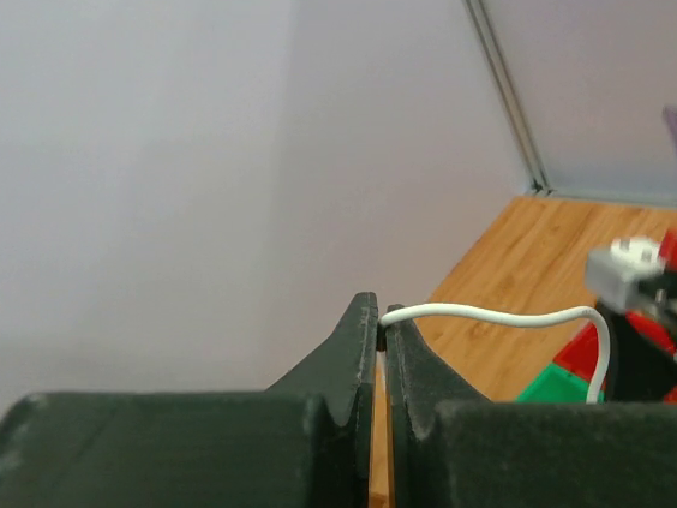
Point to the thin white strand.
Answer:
(491, 312)

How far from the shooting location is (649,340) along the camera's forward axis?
0.344m

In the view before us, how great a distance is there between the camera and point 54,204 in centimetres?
64.7

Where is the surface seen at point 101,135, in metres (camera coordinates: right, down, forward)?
(-0.290, -0.147, 0.662)

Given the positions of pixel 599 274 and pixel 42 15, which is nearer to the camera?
pixel 599 274

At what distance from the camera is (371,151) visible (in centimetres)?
89.1

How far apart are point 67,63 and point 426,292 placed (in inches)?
27.30

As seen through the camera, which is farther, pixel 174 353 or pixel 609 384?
pixel 174 353

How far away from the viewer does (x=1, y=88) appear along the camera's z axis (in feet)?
1.970

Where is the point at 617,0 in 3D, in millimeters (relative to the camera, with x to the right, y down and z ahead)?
(441, -401, 771)

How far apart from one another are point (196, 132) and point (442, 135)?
0.471 m

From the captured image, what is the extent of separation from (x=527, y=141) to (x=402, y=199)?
35.6 centimetres

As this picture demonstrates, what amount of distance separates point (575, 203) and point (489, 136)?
223mm

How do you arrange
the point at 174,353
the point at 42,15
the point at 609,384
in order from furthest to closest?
the point at 174,353, the point at 42,15, the point at 609,384

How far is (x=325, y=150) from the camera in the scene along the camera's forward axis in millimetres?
842

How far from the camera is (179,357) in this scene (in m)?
0.760

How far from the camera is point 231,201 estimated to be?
767mm

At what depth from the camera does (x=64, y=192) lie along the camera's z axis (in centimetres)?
65.0
